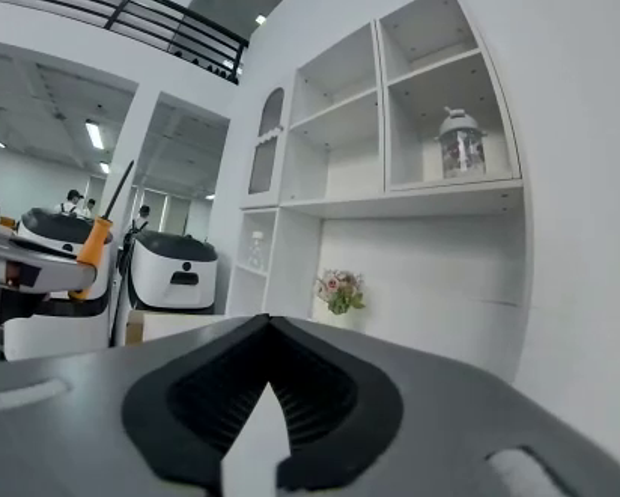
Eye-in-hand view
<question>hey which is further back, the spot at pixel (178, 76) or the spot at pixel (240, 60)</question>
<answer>the spot at pixel (240, 60)</answer>
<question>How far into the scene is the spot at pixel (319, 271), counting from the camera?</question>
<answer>949 millimeters</answer>
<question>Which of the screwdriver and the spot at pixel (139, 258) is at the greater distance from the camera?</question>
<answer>the spot at pixel (139, 258)</answer>
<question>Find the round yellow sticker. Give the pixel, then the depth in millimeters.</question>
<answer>no round yellow sticker in view</answer>
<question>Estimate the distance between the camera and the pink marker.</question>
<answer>no pink marker in view</answer>
